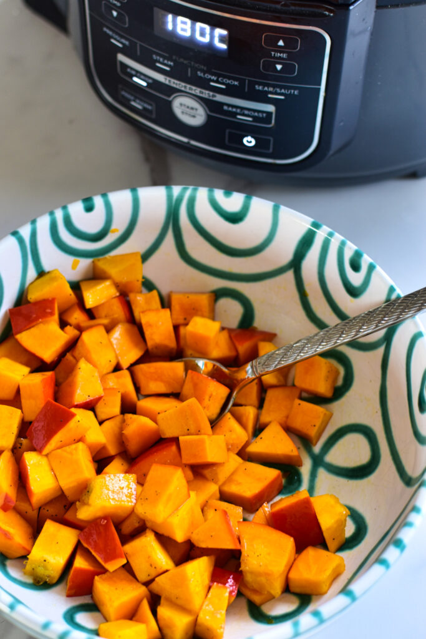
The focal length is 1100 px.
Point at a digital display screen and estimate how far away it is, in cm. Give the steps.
Position in the image: (191, 32)
Opposite edges: (154, 19), (227, 45)
Size in the image = sqrt((227 - 154)^2 + (45 - 19)^2) = 77 px
True size: about 4.3 cm
Distance = focal length * true size / size in the image = 1100 * 4.3 / 77 = 61.4 cm
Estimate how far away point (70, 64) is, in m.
0.789
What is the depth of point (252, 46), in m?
0.594
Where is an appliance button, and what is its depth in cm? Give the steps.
Position in the image: (249, 141)
Opposite edges: (226, 135), (271, 145)
Size in the image = sqrt((271 - 226)^2 + (145 - 135)^2) = 46 px
True size: about 2.7 cm
Distance = focal length * true size / size in the image = 1100 * 2.7 / 46 = 64.6 cm
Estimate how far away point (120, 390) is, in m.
0.621
